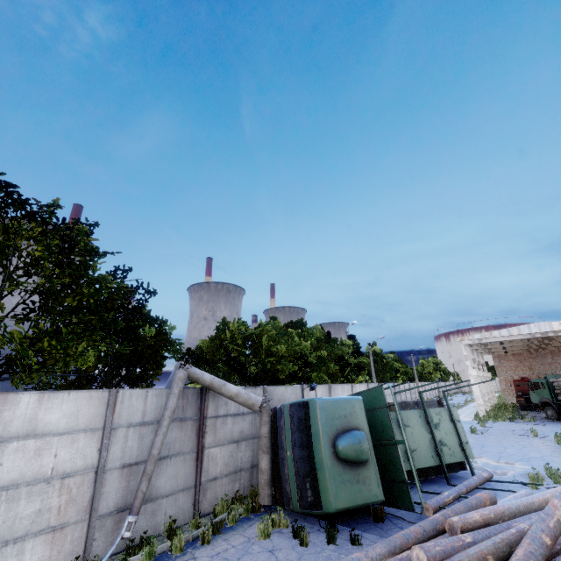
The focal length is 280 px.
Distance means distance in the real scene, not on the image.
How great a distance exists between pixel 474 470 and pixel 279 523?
388 inches

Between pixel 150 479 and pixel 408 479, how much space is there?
9385mm

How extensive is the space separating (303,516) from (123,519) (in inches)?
197

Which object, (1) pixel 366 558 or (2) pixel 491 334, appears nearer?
(1) pixel 366 558

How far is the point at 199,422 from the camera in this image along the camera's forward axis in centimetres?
930

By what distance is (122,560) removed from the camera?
5988 mm

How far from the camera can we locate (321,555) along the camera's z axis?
652cm

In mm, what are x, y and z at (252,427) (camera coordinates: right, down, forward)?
(-1066, 5668, 10828)

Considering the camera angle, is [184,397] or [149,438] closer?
[149,438]

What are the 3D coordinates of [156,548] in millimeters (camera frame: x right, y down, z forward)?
(-2954, 6377, 6680)

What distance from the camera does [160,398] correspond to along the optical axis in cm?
852

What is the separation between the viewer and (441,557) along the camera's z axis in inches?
188

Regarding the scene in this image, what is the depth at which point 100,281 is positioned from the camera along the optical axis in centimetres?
884

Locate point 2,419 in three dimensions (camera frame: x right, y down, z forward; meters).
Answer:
(-5.89, 2.94, 5.94)

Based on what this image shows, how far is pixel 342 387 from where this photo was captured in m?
17.1

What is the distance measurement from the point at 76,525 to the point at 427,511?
8.82 metres

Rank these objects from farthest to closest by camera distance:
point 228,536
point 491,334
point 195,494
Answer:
point 491,334, point 195,494, point 228,536

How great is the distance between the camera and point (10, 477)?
19.1 feet

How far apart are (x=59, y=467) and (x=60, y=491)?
497 millimetres

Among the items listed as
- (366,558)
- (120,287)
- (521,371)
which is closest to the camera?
(366,558)

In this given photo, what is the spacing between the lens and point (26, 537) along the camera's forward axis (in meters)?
5.75

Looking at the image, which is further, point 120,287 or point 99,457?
point 120,287

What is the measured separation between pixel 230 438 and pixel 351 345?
16963mm
